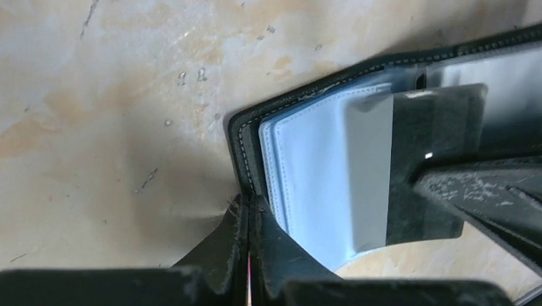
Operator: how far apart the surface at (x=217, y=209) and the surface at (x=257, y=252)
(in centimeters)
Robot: 6.0 cm
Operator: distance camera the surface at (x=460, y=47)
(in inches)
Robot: 6.8 in
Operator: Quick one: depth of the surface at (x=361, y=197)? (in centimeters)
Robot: 17.8 cm
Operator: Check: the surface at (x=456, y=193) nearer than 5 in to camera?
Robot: No
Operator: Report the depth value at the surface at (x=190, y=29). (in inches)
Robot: 4.5 in
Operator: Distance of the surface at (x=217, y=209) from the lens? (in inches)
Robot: 5.8 in
